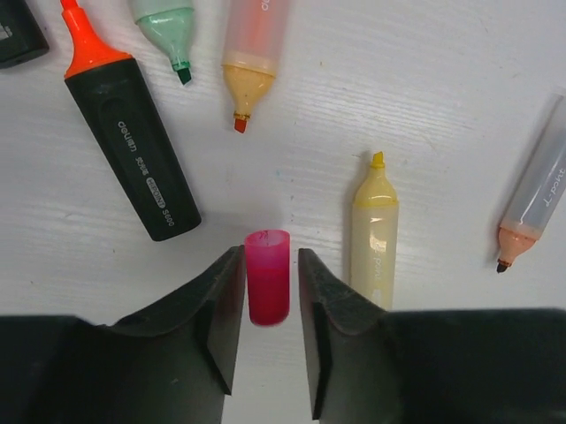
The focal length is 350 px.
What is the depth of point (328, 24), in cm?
15.2
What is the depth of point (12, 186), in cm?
14.5
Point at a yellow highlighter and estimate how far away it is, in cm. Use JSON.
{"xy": [376, 203], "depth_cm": 16.8}
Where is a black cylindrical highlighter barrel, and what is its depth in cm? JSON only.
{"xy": [110, 93], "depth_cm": 13.0}
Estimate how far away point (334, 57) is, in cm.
15.7
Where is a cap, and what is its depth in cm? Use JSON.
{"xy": [268, 246], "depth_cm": 13.3}
